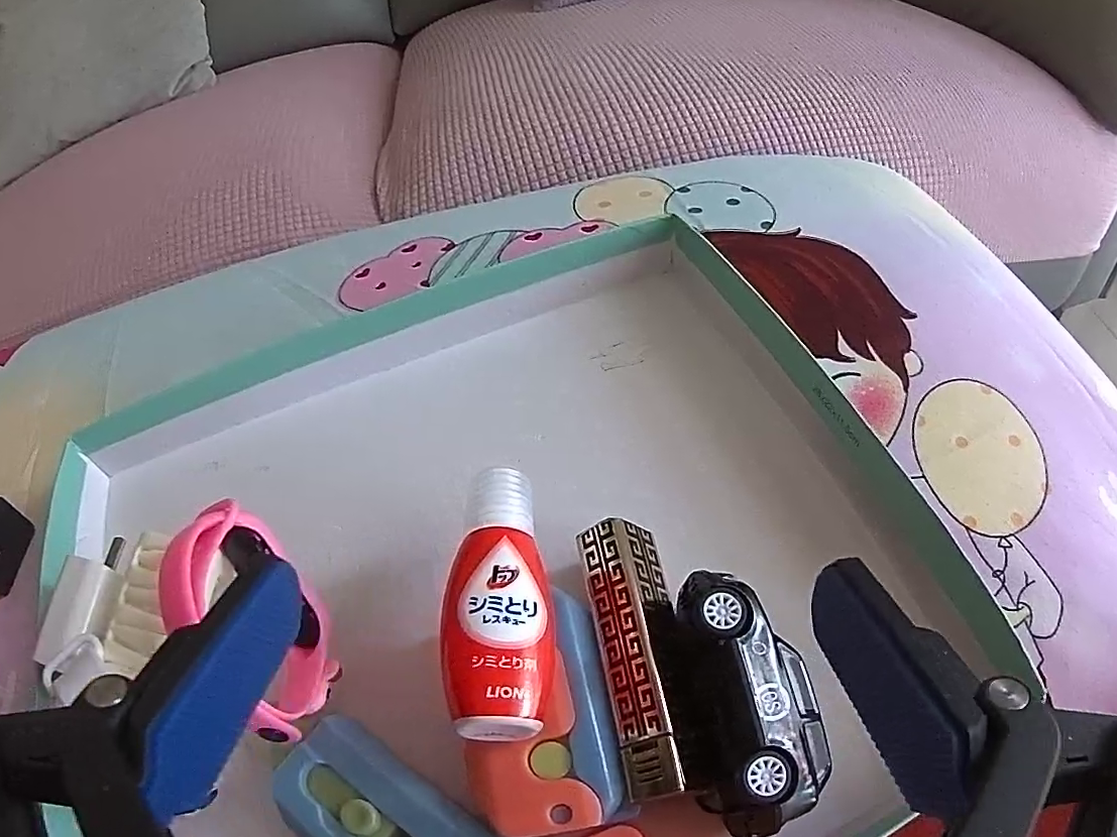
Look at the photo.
**Question:** Could you check which is nearer to the camera, the tray or the red bottle?
**Answer:** red bottle

**Question:** Find the true width of the red bottle. Use inches. Digits only.
**Answer:** 1.0

**Question:** dist the red bottle near <497, 625> to the tray near <616, 365>? Use inches. Digits only.
**Answer:** 5.0

